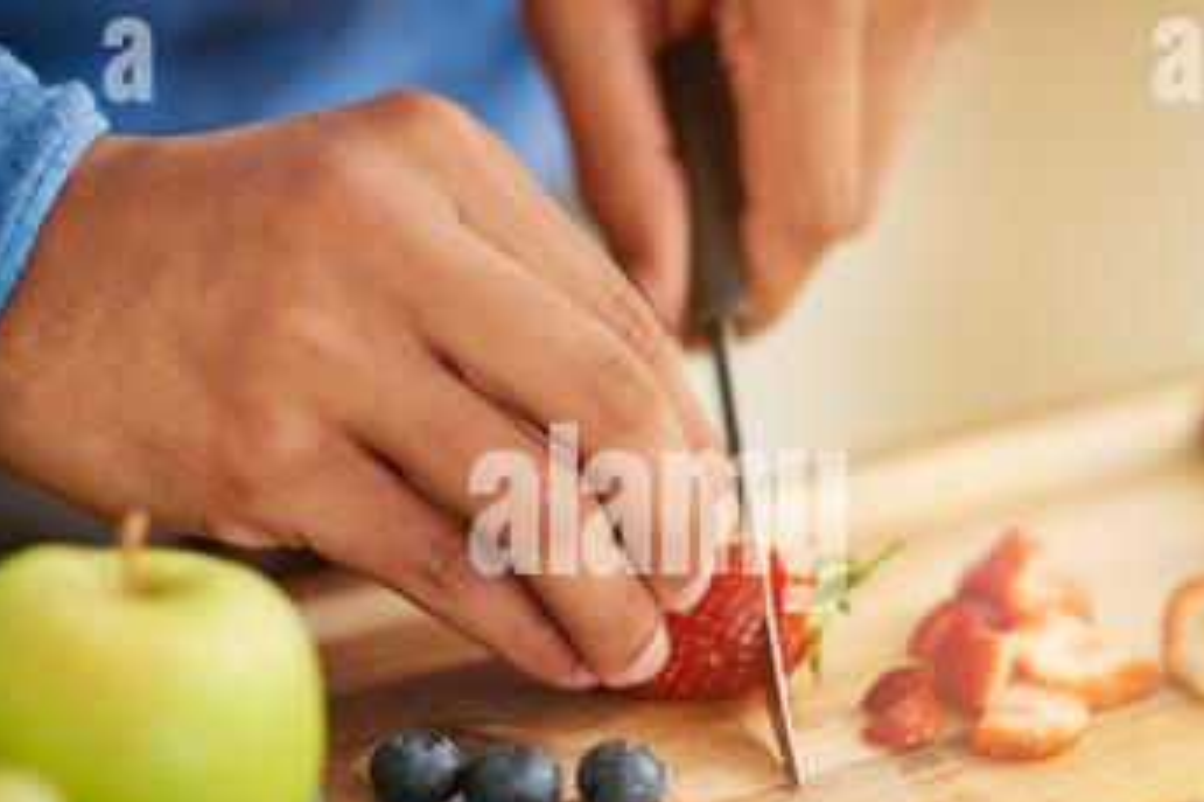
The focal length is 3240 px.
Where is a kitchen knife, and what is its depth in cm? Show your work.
Position in the image: (722, 309)
Endpoints: (694, 36), (792, 786)
Apparent size = √((792 - 694)² + (786 - 36)²) = 756 px
Real size ≈ 17.0 cm
Depth = focal length × real size / apparent size = 3240 × 17.0 / 756 = 72.9 cm
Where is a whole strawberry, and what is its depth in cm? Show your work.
Position in the image: (743, 625)
Endpoints: (628, 691), (890, 551)
Apparent size = √((890 - 628)² + (691 - 551)²) = 297 px
Real size ≈ 5.9 cm
Depth = focal length × real size / apparent size = 3240 × 5.9 / 297 = 64.4 cm
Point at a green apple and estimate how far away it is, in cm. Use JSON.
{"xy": [134, 698], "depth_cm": 51.4}
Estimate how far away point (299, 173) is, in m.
0.589
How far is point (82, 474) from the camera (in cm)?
60.2
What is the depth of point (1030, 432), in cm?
79.5
